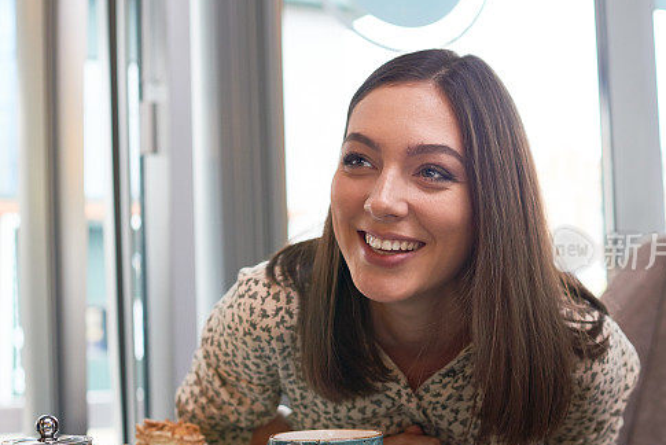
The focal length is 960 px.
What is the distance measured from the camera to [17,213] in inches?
100

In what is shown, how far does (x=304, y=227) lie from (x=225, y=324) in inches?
41.2

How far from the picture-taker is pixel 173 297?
2538 millimetres

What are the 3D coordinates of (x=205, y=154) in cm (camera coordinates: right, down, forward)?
(-34, -18, 258)

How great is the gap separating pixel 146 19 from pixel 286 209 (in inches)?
25.7

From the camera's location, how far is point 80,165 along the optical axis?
2.54 m

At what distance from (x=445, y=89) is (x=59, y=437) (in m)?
0.71

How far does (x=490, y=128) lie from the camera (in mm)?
1319

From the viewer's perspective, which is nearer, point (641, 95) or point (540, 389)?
point (540, 389)

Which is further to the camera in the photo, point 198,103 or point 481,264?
point 198,103

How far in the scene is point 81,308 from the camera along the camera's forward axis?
8.35 ft

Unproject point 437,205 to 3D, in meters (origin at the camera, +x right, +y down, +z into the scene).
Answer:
(0.14, -0.02, 1.26)

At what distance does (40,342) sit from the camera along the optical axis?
8.23 feet

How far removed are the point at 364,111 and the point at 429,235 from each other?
0.20 meters

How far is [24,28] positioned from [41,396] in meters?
0.97

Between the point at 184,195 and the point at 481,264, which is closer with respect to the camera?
the point at 481,264

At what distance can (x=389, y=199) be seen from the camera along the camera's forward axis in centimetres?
123

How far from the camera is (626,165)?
246cm

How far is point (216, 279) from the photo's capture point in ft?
8.40

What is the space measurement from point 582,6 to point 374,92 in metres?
1.36

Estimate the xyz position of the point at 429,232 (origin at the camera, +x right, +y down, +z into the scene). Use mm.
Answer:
(126, 14, 1268)
